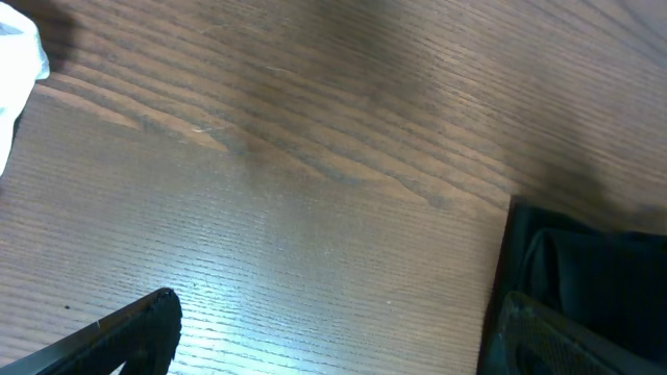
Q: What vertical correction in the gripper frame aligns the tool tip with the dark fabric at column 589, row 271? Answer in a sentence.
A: It's 3.8 inches down in the gripper's frame.
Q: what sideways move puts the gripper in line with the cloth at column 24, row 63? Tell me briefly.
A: Probably 6.9 inches left.
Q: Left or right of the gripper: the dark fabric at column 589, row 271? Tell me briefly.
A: Right for the dark fabric at column 589, row 271.
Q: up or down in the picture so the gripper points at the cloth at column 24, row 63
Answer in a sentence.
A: Nudge it up.
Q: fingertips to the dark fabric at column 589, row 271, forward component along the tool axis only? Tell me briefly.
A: 5.1 inches or so.
